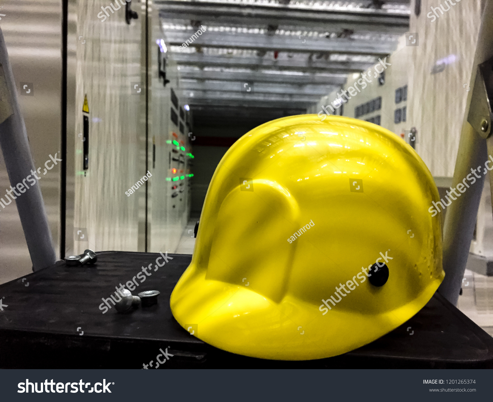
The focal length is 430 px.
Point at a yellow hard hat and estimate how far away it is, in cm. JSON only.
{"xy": [312, 240], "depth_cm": 36.5}
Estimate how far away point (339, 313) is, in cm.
36.2
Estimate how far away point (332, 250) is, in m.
0.366
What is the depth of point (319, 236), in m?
0.365
